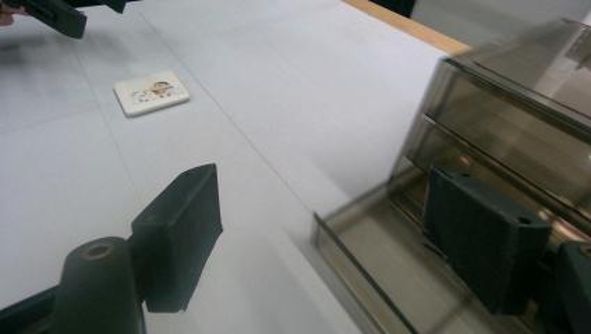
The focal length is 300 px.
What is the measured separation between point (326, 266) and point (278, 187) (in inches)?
2.66

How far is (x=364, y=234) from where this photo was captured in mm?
194

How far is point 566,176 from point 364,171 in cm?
12.7

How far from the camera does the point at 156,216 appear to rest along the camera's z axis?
0.225 feet

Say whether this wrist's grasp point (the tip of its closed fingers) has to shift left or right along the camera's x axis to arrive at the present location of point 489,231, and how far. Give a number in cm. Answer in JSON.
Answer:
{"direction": "right", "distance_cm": 3.8}

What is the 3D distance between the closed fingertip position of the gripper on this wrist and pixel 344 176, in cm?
12.4

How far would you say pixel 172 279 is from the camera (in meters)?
0.069

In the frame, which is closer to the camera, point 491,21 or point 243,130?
point 243,130

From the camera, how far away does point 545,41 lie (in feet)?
0.579

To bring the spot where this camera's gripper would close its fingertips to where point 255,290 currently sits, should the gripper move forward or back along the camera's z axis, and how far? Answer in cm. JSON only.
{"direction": "forward", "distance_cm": 5.7}

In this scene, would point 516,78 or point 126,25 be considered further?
point 126,25

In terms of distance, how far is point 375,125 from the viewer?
27.8 centimetres

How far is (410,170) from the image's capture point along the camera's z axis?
0.192 meters

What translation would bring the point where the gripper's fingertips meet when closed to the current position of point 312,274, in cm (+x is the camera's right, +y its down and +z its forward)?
(0.2, 5.7, 6.4)

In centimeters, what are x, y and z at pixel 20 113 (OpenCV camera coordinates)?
(-23.4, -4.5, 25.6)

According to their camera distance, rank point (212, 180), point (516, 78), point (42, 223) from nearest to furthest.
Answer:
point (212, 180) < point (516, 78) < point (42, 223)

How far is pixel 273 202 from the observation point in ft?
0.692

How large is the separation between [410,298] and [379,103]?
19.3 centimetres

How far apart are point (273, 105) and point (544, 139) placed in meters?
0.210

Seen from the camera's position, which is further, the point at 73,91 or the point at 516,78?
the point at 73,91

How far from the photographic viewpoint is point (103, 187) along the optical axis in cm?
21.1

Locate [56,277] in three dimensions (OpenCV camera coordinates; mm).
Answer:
(-132, 62, 167)

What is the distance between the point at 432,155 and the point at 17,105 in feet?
1.106

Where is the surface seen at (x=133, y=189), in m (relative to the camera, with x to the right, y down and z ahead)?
(-0.113, 0.016, 0.211)

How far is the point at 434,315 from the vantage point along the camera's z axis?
0.163 meters

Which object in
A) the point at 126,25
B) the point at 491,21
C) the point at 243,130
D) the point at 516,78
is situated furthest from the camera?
the point at 491,21

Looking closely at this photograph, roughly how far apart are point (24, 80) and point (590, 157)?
1.374ft
